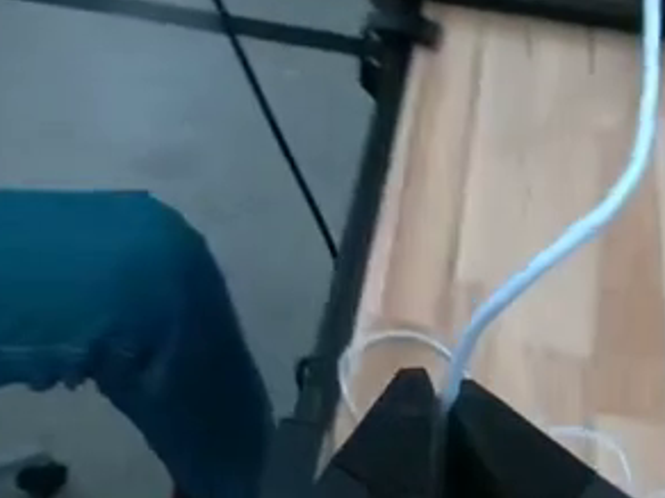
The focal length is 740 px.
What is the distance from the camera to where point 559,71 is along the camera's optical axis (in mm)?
562

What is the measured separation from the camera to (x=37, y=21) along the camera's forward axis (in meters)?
1.73

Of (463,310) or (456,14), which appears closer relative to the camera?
(463,310)

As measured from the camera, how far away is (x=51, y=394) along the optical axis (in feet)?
3.88

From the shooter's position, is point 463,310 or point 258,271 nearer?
point 463,310

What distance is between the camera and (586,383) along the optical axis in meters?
0.41

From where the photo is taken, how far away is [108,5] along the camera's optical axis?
1.77 metres

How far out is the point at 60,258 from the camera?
54.9 centimetres

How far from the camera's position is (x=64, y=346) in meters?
0.56

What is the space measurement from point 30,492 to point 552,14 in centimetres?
96.2

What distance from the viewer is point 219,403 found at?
672mm

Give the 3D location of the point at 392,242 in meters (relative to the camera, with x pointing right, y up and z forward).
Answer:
(0.039, 0.004, 0.463)

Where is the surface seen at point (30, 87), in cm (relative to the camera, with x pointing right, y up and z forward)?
(-63.8, 34.2, 161.1)

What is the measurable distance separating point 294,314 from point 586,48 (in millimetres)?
807

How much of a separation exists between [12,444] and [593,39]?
100.1 centimetres

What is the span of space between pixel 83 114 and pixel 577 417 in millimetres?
1388

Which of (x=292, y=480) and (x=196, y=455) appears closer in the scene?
(x=292, y=480)
